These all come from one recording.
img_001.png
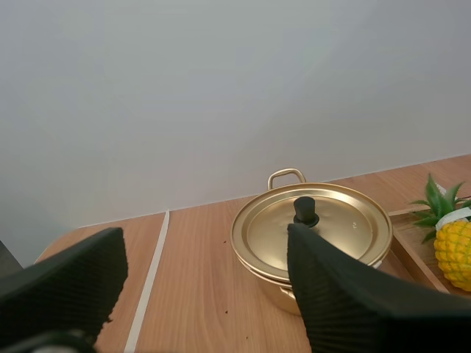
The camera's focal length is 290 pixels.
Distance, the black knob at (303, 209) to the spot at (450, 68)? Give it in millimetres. They're about 362 mm apart.
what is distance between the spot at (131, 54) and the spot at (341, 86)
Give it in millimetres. It comes to 322 mm.
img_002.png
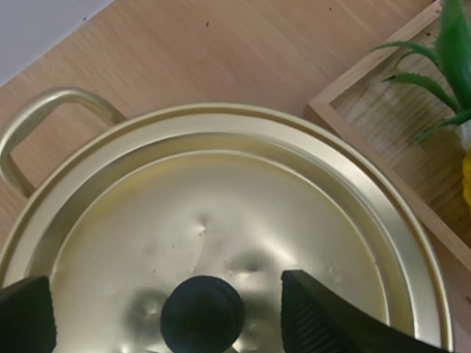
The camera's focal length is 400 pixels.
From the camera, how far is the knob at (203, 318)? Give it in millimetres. 123 mm.
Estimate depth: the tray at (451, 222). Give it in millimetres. It's roughly 218 mm from the lens.
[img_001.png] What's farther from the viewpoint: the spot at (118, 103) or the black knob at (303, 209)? The spot at (118, 103) sits farther back.
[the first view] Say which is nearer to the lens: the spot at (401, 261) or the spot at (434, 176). the spot at (401, 261)
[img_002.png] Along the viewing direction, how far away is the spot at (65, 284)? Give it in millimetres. The depth is 156 mm.
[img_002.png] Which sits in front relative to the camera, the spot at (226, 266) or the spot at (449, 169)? the spot at (226, 266)
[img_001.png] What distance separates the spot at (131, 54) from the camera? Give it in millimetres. It's 408 mm away.
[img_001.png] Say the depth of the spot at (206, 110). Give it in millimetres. I'd say 456 mm.
